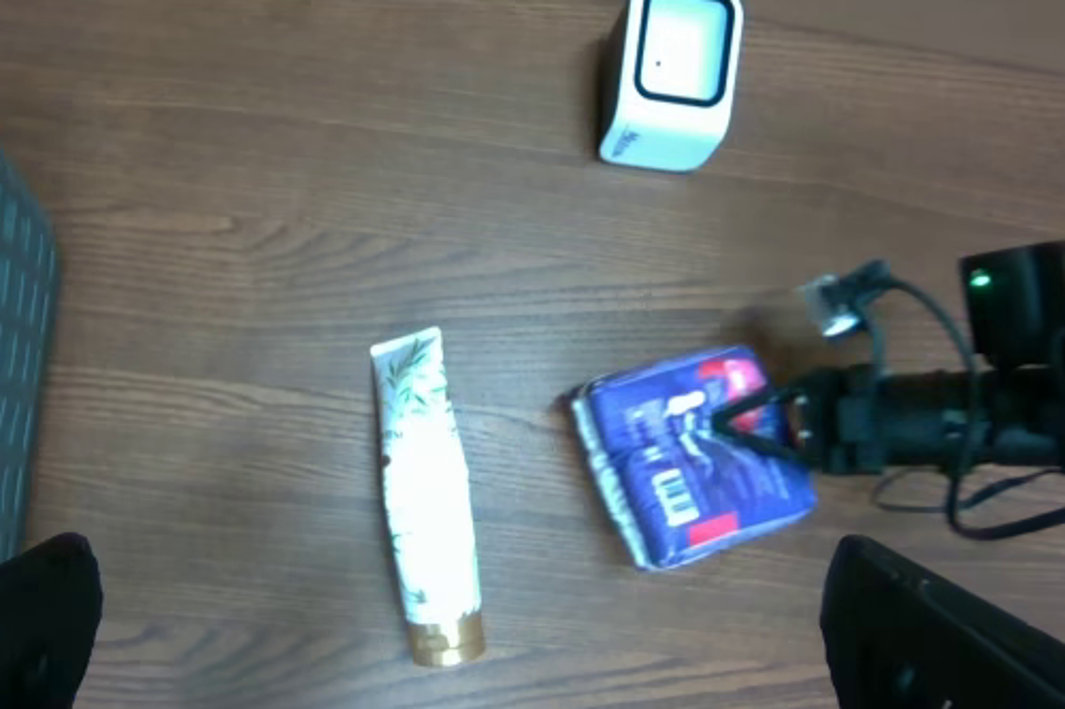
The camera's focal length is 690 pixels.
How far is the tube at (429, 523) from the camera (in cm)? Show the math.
Physical size ≈ 21.3 cm
Endpoints: (410, 335), (444, 665)
Size in pixels = √((444 - 410)² + (665 - 335)²) = 332 px
Distance from the camera = focal length · physical size / size in pixels = 690 · 21.3 / 332 = 44.3 cm
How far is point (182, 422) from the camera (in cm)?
47.9
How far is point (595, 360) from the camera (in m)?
0.529
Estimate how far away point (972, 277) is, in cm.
39.7
